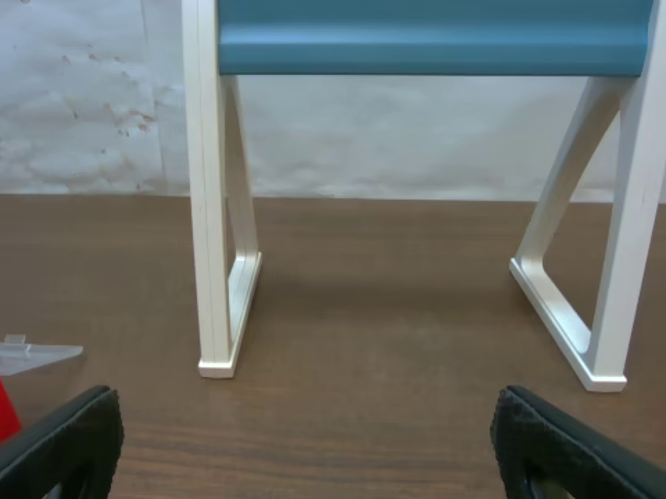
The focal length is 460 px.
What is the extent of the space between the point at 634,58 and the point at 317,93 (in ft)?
1.225

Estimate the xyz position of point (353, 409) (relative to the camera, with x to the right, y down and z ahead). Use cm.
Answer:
(1.4, 11.3, 32.1)

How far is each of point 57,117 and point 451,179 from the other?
542 millimetres

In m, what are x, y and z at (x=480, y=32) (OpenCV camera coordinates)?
(0.089, -0.132, 0.281)

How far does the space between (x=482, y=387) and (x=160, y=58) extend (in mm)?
522

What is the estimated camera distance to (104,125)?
0.595 m

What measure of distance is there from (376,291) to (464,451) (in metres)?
0.180

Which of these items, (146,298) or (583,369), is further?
(146,298)

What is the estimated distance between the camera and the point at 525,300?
441 mm

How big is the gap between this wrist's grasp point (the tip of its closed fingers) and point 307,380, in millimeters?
253

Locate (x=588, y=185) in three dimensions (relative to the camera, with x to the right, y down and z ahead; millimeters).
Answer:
(345, -87, 632)

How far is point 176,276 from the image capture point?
18.10 inches

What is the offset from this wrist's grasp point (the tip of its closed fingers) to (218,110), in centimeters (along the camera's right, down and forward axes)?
(-6.8, -12.0, 18.7)

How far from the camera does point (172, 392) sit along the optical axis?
326mm

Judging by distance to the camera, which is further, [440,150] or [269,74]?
[440,150]

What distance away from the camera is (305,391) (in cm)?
33.3

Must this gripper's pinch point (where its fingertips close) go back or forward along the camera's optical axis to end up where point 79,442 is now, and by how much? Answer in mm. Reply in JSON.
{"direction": "back", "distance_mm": 23}

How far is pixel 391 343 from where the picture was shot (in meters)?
0.382

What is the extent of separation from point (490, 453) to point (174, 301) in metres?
0.293

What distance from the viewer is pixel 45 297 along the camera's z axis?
1.383 feet

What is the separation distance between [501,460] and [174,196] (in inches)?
24.04

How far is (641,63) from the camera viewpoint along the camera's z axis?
28.3 centimetres

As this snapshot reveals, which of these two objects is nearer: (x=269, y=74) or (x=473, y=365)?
(x=269, y=74)

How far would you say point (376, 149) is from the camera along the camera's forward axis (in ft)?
2.022

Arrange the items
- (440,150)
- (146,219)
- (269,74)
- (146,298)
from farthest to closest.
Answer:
(440,150) → (146,219) → (146,298) → (269,74)

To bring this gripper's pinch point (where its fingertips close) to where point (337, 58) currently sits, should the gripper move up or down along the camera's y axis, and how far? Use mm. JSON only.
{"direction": "up", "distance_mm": 150}

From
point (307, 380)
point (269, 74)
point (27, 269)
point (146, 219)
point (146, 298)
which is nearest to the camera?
point (269, 74)
